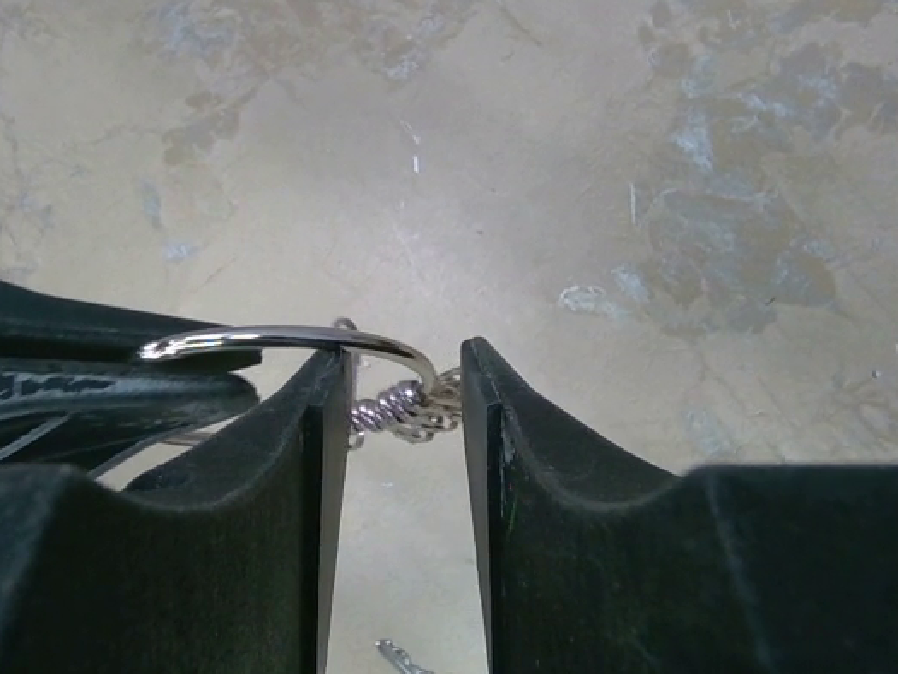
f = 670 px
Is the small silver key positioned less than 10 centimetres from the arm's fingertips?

No.

